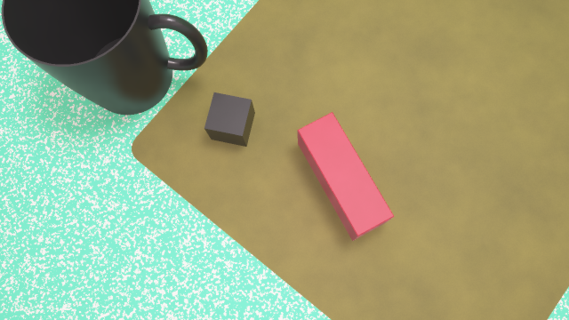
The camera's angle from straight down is 14°.
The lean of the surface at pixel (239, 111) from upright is 90°.
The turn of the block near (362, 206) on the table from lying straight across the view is 62°.
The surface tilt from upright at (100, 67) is 1°.
